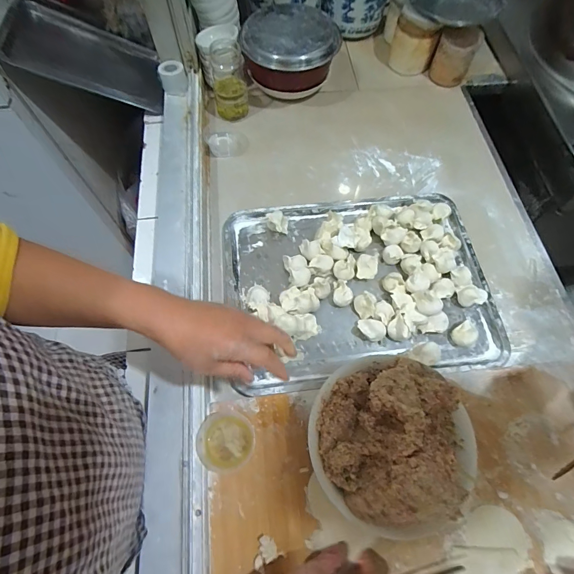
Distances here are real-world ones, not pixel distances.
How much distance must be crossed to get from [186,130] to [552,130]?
0.737m

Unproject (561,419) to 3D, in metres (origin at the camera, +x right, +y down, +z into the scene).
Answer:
(0.379, 0.183, 0.480)

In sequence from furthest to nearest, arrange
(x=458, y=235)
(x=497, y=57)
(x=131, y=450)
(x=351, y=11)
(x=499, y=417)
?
1. (x=497, y=57)
2. (x=351, y=11)
3. (x=458, y=235)
4. (x=499, y=417)
5. (x=131, y=450)

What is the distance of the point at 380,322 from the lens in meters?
0.542

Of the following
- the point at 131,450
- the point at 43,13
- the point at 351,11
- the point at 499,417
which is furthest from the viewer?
the point at 351,11

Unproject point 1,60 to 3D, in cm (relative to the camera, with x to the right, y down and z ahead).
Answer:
(-50.9, -40.4, 61.9)

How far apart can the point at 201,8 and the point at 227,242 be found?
508 millimetres

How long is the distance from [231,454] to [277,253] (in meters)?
0.323

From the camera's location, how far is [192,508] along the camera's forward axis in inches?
16.04

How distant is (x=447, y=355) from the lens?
54.3cm

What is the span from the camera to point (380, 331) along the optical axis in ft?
1.755

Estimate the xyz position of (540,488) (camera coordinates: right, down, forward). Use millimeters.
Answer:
(328, 261, 449)

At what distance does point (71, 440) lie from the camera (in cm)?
28.2

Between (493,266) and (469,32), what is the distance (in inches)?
20.59

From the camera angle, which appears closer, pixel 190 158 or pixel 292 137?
pixel 190 158

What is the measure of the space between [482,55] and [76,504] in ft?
3.737

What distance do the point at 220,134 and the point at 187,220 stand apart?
9.74 inches

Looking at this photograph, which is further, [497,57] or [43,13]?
[497,57]

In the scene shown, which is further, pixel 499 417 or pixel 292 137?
pixel 292 137

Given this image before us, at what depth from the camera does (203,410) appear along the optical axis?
1.509 ft

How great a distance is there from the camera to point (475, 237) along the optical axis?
642mm

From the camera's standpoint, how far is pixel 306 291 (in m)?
0.556

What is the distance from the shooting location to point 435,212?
635 mm
